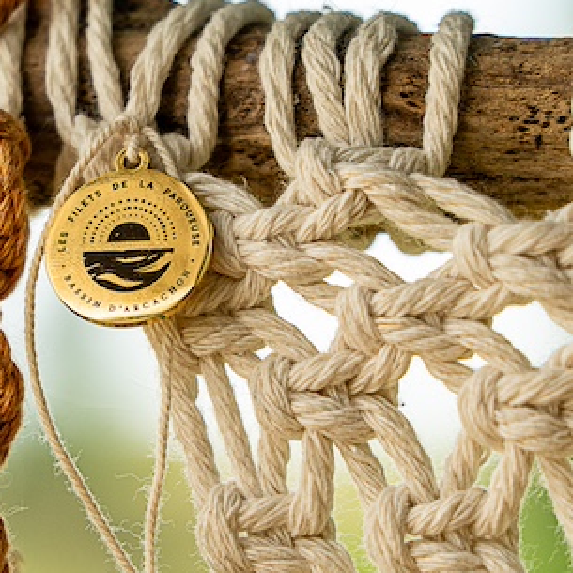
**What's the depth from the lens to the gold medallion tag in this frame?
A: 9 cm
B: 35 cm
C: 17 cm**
B: 35 cm

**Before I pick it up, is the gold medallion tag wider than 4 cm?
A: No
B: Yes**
A: No

